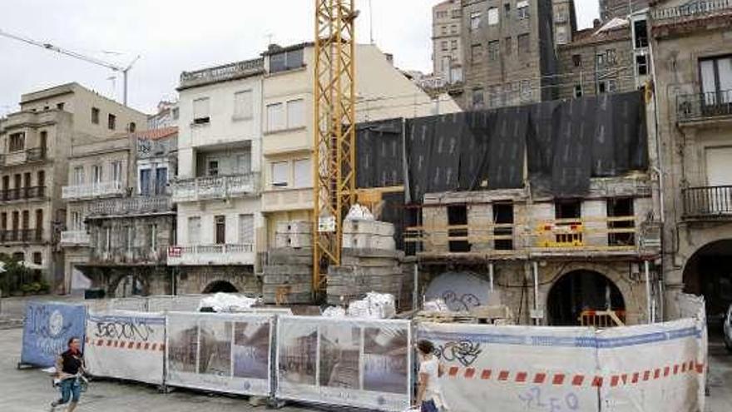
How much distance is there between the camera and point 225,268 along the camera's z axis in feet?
107

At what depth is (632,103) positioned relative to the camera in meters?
24.9

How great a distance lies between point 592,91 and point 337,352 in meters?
50.6

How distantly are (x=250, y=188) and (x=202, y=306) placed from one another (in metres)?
10.3

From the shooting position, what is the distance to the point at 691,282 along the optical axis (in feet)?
88.9

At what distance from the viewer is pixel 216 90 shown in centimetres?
3388

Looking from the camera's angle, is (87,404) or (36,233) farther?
(36,233)

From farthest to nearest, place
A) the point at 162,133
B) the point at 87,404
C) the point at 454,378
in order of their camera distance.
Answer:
the point at 162,133 → the point at 87,404 → the point at 454,378

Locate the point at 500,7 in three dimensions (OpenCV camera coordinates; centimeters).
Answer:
(1243, -1832, 5900)

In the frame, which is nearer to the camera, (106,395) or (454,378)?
(454,378)

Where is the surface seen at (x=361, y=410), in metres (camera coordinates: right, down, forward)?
(-0.08, 3.80, 11.84)

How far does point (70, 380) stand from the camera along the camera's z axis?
11773 mm

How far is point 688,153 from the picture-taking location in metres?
23.2

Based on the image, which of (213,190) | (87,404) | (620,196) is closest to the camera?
(87,404)

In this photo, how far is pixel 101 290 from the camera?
1436 inches

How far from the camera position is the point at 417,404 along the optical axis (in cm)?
950

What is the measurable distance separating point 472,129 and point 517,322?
8.45 m

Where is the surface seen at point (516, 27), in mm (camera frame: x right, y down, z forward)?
(13672, -16195, 57750)

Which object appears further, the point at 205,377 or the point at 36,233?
the point at 36,233

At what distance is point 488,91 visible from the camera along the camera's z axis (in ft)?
192

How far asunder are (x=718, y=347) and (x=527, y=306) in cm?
653

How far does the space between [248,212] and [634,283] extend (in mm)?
18383

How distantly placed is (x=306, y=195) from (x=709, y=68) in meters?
17.6
